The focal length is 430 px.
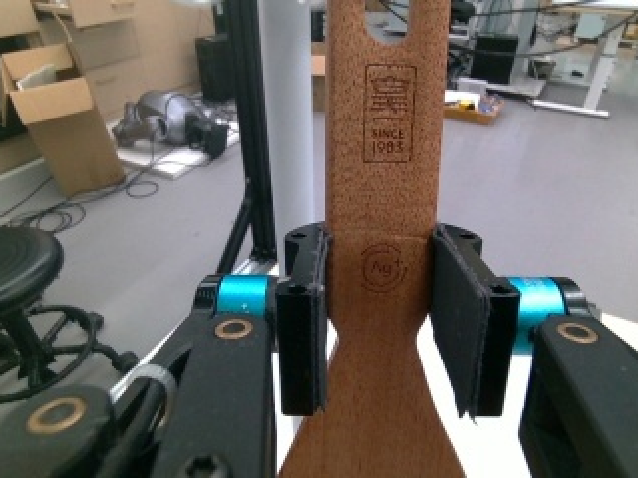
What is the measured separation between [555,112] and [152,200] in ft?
8.88

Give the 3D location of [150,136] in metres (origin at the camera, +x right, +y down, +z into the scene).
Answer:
(-0.892, -0.546, 2.334)

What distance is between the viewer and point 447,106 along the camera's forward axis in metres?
2.83

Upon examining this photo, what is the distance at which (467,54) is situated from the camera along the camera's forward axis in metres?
3.39

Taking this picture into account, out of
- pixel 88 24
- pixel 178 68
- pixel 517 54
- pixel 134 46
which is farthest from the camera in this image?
pixel 517 54

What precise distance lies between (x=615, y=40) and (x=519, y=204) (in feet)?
5.55

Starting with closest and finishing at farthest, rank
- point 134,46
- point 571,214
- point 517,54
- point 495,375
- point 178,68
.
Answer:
point 495,375 < point 571,214 < point 134,46 < point 178,68 < point 517,54

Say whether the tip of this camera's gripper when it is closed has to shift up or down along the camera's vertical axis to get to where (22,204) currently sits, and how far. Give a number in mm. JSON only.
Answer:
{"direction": "up", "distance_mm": 167}

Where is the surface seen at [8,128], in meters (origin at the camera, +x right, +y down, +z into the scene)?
(-1.542, -0.552, 2.208)

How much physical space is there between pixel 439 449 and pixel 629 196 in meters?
2.44

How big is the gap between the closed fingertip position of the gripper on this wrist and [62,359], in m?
1.39

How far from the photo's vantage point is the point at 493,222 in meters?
1.86

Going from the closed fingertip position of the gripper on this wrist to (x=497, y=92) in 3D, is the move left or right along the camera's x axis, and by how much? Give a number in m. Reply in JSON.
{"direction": "right", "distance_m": 1.346}

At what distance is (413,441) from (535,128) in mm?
3058

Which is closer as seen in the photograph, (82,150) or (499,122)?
(82,150)

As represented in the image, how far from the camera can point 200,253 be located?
5.605 ft

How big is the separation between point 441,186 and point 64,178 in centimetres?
176.4

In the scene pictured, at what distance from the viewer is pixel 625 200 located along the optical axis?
6.515 ft

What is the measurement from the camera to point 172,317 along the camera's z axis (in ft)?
4.71

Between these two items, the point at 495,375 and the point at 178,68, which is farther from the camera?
the point at 178,68

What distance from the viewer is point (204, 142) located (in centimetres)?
229.9

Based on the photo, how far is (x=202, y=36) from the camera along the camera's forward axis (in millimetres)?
3021

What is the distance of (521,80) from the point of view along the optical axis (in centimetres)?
336.9

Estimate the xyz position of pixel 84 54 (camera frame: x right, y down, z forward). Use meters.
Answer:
(-1.269, -1.002, 2.390)

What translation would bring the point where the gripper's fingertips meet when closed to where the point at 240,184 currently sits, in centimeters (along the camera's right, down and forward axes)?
(-39.9, -27.7, 203.8)

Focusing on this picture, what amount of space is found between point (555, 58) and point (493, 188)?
2.22 m
